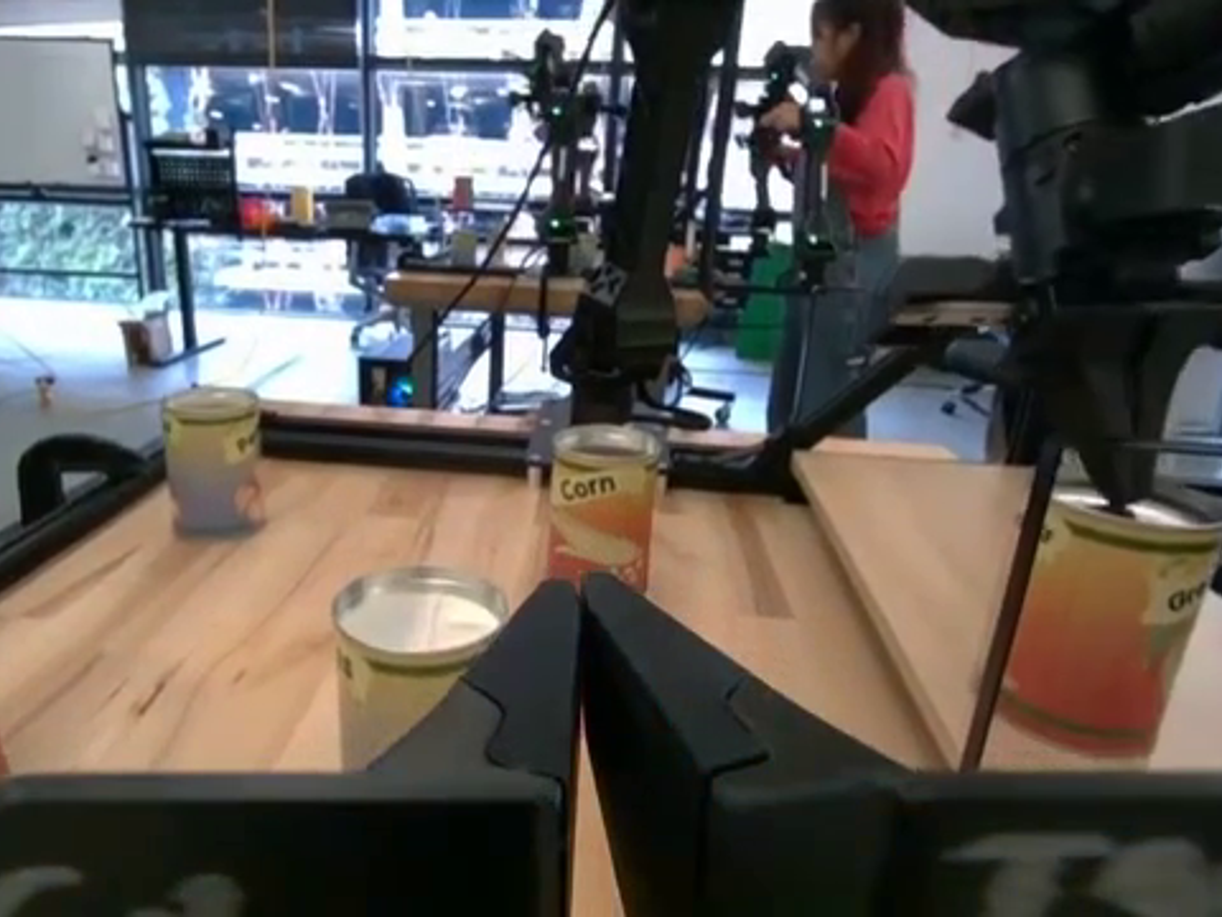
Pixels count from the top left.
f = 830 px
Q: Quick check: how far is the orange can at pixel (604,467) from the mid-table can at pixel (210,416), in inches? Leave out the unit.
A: 11
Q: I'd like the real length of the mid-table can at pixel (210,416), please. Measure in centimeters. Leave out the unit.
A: 10
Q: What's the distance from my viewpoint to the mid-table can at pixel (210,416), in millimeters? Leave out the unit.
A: 561
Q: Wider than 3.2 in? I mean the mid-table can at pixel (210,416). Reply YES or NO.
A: NO.
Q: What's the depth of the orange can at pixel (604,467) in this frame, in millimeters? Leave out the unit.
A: 487
